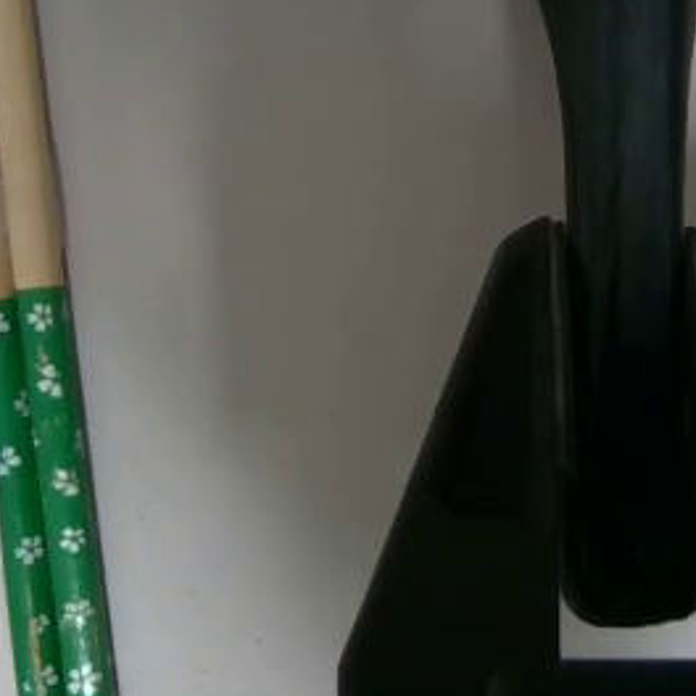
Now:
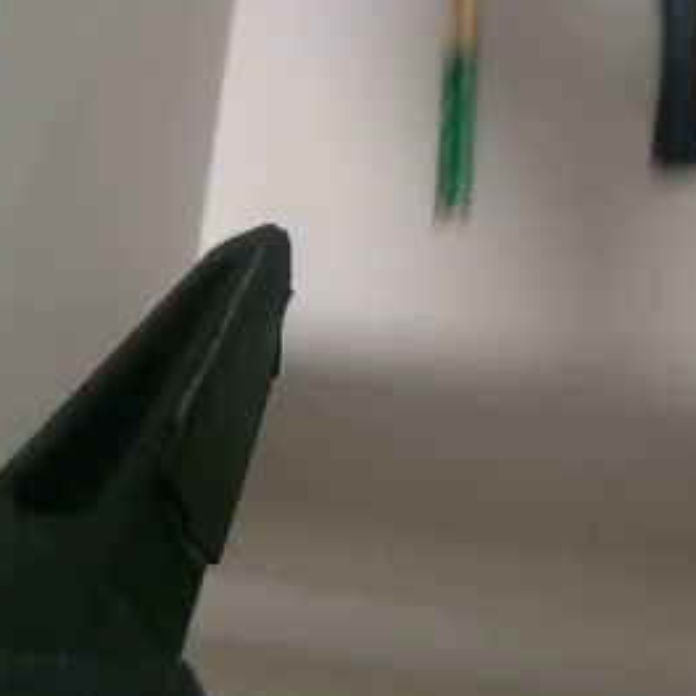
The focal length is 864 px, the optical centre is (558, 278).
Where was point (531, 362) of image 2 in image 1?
out of view
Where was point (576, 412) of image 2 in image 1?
out of view
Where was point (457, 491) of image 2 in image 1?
out of view
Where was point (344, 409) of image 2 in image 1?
out of view
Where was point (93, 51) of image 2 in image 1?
out of view
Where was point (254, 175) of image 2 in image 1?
out of view
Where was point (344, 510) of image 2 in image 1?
out of view
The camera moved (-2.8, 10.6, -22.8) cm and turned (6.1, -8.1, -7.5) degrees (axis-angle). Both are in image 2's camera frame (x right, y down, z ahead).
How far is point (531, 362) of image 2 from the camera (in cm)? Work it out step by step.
Same point in image 1: out of view, so can't triangulate
Depth: about 37.9 cm
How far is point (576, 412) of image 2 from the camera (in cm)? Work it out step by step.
Same point in image 1: out of view, so can't triangulate
Depth: about 37.4 cm
